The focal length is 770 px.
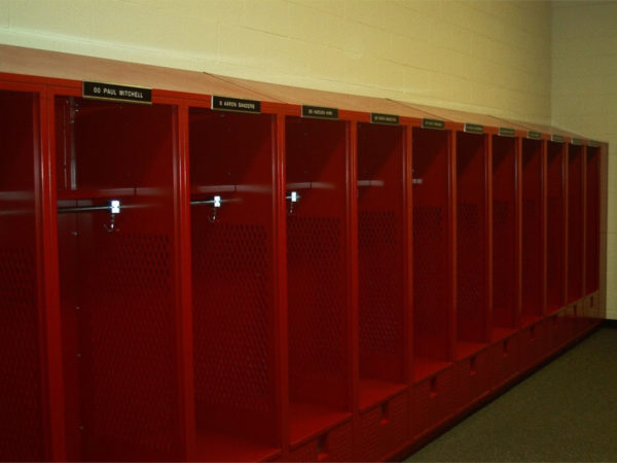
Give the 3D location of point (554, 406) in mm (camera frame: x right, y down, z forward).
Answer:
(1518, 1081, 4750)

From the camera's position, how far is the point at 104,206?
106 inches

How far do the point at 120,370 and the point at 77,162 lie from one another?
2.56 ft

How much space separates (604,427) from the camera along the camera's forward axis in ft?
14.3

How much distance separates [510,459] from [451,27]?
3.14 m

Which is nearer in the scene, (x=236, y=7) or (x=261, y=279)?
(x=261, y=279)

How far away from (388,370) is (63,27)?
2229mm

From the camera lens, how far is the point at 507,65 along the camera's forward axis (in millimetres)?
6578

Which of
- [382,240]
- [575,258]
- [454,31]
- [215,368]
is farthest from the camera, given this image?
[575,258]

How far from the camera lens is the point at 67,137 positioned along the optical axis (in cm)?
282

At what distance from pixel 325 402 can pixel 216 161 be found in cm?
120

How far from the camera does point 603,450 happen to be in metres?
4.02

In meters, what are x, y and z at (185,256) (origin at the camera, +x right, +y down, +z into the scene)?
(-0.40, 0.08, 2.54)

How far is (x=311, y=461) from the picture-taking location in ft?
10.3

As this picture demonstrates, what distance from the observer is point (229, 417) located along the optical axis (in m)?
3.10

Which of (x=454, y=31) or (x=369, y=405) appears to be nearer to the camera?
(x=369, y=405)

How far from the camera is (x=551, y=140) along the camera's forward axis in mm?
5758

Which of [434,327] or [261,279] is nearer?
[261,279]

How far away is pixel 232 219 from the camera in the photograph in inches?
121

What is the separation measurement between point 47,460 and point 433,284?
105 inches

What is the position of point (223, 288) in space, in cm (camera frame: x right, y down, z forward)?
(-35, 23, 314)

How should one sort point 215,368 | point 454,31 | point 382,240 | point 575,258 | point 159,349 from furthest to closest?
point 575,258, point 454,31, point 382,240, point 215,368, point 159,349

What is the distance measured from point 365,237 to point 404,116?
0.66 meters
